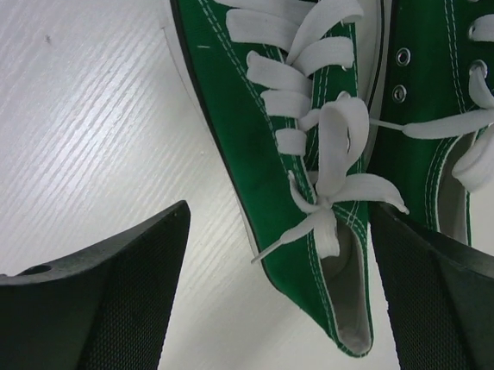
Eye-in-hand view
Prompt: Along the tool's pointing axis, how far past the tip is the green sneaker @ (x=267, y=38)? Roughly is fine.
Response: 4 cm

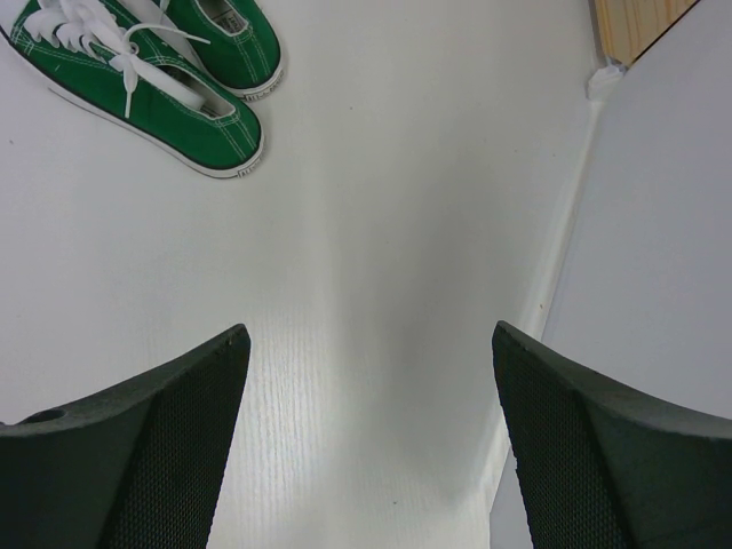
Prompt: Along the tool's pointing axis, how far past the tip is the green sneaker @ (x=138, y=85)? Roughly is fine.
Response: 23 cm

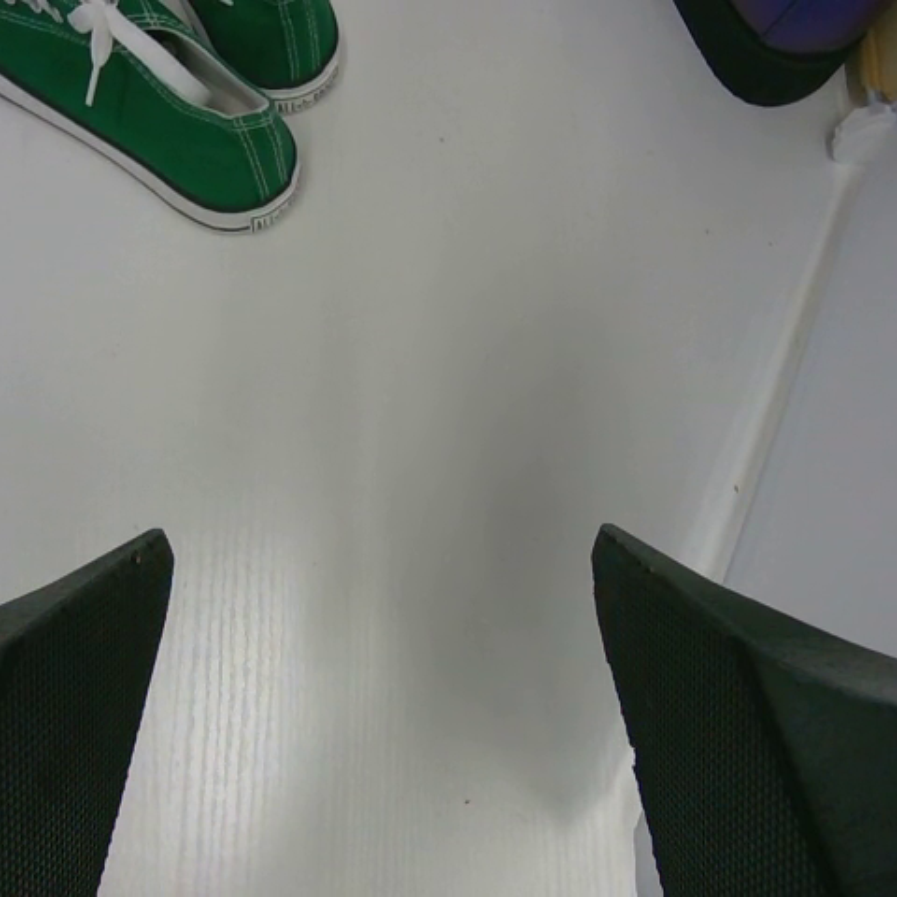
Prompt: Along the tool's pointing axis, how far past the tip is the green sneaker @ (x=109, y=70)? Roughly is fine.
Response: 26 cm

